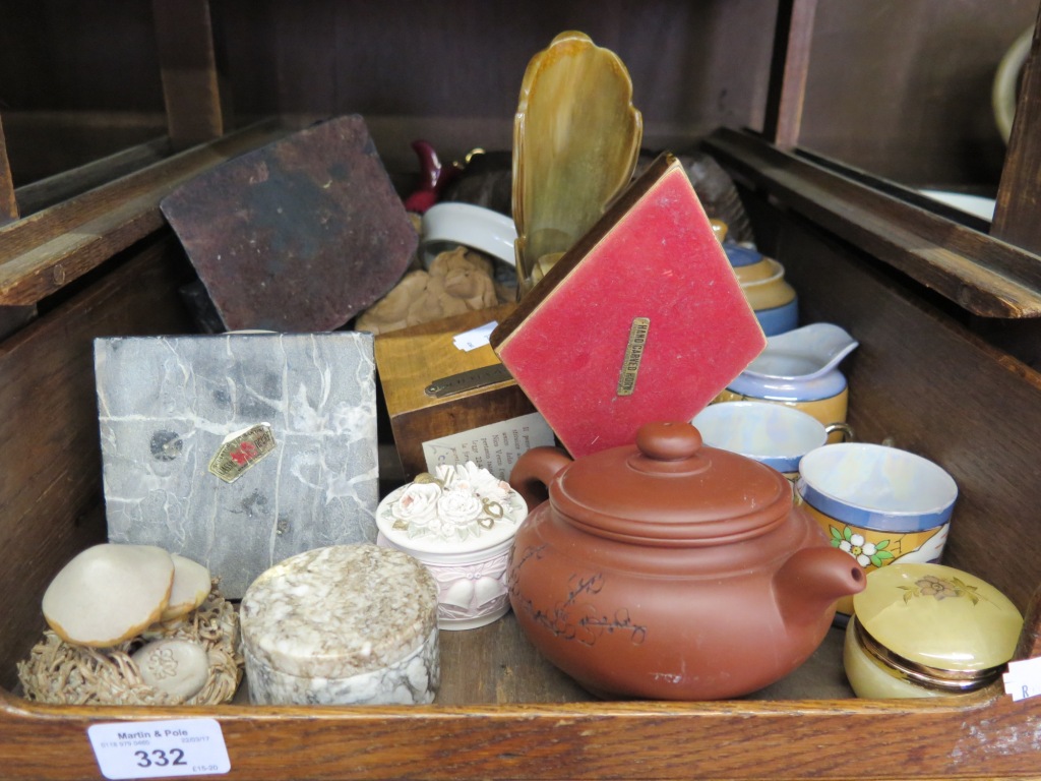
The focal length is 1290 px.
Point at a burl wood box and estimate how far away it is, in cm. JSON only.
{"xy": [455, 410], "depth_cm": 76.0}
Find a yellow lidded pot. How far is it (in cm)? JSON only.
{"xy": [926, 633], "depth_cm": 60.9}
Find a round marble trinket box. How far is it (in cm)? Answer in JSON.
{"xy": [342, 629], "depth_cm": 60.3}
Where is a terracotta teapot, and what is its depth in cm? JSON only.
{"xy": [669, 569], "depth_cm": 58.6}
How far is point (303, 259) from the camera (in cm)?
89.7
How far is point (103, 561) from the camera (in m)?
0.62
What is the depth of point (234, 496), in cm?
73.1
